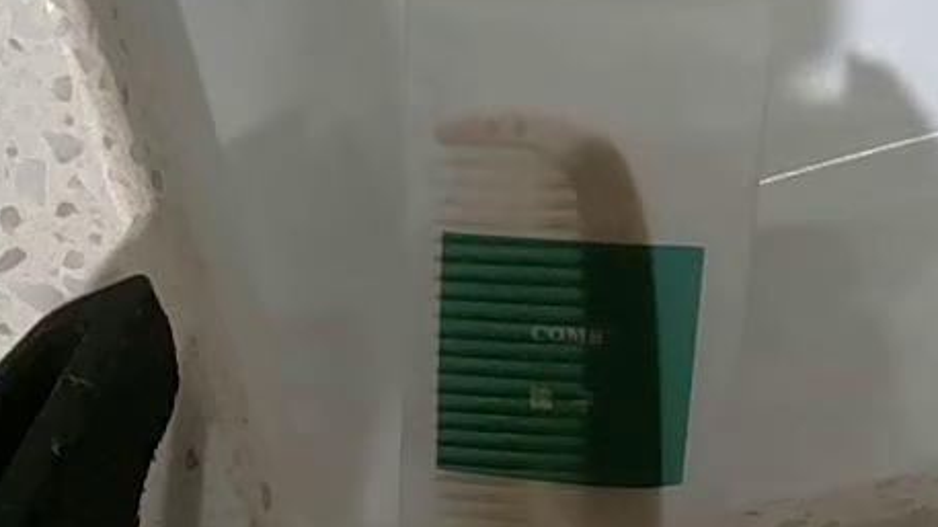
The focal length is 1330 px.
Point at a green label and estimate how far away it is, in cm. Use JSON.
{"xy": [567, 314], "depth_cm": 14.7}
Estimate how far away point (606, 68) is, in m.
0.142
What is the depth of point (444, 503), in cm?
15.7
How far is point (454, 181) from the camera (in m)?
0.145
